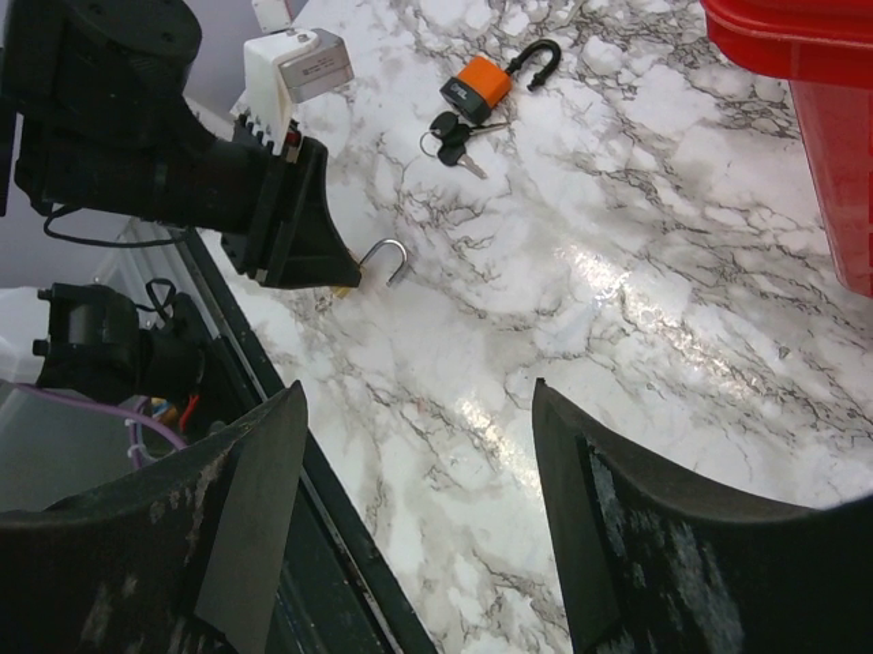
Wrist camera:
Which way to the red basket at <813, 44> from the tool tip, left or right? right
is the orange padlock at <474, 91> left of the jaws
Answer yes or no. No
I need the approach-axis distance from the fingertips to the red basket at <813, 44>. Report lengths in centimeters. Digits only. 1.7
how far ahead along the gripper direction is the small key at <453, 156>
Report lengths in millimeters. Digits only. 303
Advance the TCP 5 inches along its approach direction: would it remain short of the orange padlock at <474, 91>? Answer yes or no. Yes
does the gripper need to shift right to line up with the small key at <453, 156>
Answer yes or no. Yes
